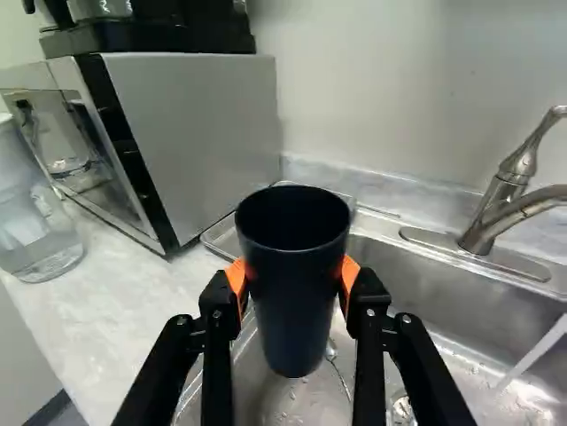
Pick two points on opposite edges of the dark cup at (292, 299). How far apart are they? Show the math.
Actual size ≈ 16.6 cm
Edges: (292, 185), (292, 377)
Apparent size = 377 - 185 = 192 px
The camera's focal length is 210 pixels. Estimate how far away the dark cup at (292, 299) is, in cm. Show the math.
Distance from the camera = focal length × actual size / apparent size = 210 × 16.6 / 192 = 18.2 cm
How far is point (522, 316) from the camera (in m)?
0.37
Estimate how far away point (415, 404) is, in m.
0.10
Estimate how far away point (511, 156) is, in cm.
32.1
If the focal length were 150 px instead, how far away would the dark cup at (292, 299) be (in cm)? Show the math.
Distance from the camera = focal length × actual size / apparent size = 150 × 16.6 / 192 = 13.0 cm
